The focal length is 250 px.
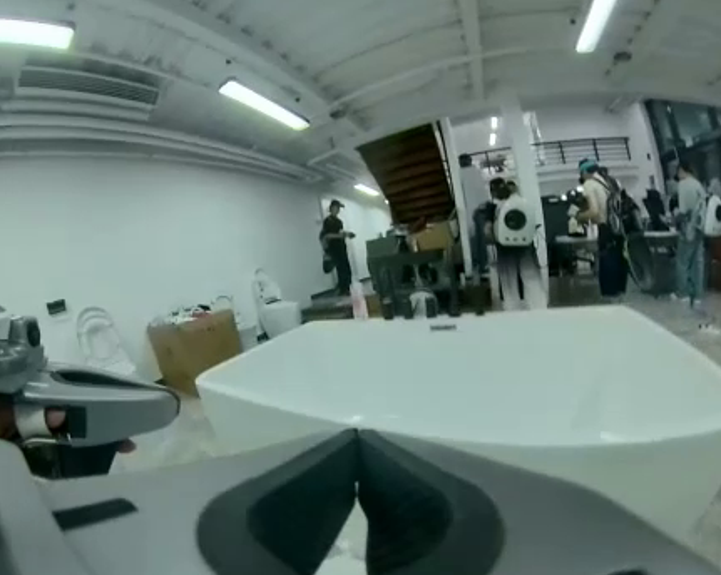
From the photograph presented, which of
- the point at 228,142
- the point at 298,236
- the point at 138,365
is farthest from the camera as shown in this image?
the point at 298,236

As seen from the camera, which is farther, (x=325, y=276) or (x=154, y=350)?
(x=325, y=276)

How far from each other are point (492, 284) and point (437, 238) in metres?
1.005

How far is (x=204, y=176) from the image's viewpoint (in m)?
2.970

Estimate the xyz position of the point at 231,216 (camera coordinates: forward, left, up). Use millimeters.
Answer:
(3336, 1832, 1032)

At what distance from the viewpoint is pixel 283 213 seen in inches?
169.32

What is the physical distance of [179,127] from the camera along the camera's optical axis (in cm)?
247.2

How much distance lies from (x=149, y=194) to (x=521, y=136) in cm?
457.4

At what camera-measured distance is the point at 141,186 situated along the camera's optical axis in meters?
2.224

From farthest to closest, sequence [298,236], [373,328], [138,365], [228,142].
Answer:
[298,236] → [228,142] → [138,365] → [373,328]

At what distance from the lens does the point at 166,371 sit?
6.960 ft

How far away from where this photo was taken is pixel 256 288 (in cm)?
354.9

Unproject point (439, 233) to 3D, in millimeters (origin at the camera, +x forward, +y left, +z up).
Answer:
(3373, -1082, 759)

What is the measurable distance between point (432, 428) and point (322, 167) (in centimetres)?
482.4

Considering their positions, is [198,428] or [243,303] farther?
[243,303]

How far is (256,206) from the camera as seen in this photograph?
3770mm

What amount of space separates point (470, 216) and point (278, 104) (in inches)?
118.72

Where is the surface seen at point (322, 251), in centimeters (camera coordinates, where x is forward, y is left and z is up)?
(521.5, 80.2, 75.5)

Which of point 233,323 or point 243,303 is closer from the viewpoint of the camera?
point 233,323

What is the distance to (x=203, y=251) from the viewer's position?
2903 millimetres

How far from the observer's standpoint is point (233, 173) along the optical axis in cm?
338.5

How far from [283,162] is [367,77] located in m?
1.808

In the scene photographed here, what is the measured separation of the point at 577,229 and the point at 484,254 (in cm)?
131.3
